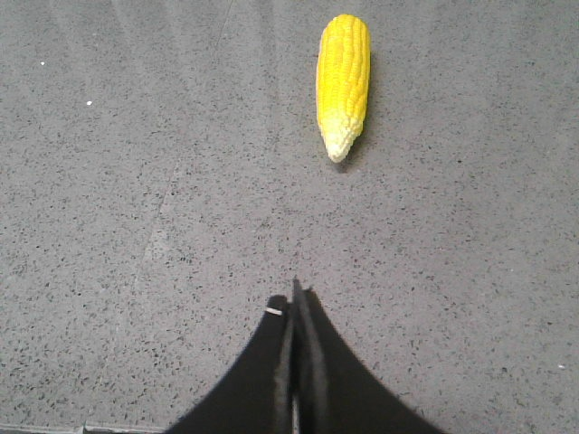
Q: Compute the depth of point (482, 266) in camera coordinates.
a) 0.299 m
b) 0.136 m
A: a
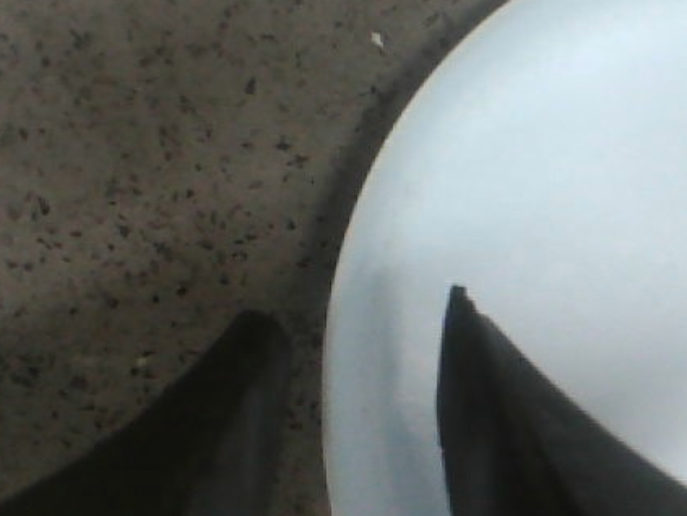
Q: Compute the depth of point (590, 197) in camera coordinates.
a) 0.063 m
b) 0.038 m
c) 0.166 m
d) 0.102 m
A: c
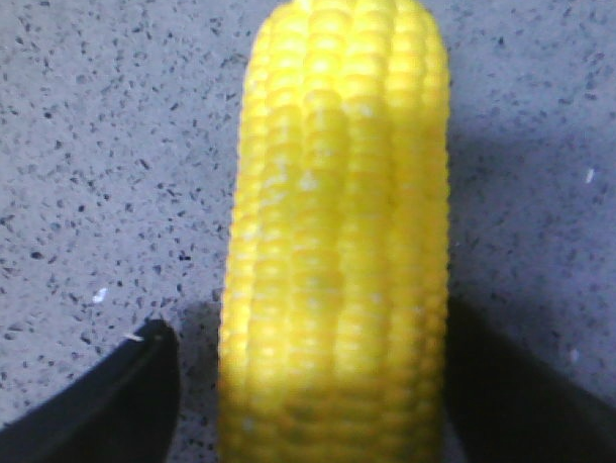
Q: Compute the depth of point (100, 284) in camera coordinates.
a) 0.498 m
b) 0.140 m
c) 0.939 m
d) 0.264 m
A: b
